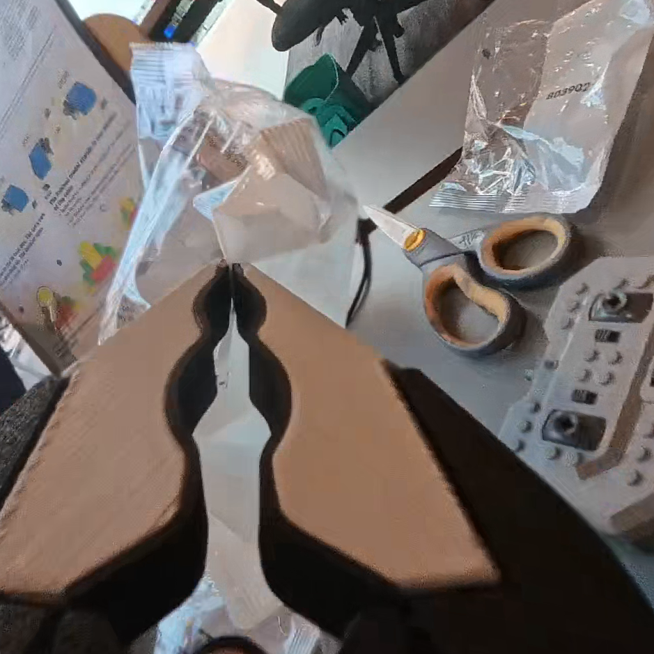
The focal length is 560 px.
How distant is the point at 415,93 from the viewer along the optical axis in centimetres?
51.5

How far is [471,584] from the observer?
6.9 cm

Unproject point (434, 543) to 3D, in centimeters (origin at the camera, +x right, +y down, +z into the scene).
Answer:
(1.2, 2.6, 7.2)

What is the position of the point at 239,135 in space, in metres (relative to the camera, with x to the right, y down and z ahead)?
(-0.028, -0.057, 0.164)

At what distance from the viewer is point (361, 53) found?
2.231 metres

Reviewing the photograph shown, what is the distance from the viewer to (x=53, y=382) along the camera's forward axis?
87mm

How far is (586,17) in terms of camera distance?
32.3 cm

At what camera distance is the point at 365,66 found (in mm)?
2431

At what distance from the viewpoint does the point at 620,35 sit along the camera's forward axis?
12.24 inches

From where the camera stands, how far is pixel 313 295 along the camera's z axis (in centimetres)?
15.7

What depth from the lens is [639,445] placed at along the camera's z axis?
19.7cm

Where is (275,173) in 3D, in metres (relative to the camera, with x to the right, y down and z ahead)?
(-0.017, -0.043, 0.153)
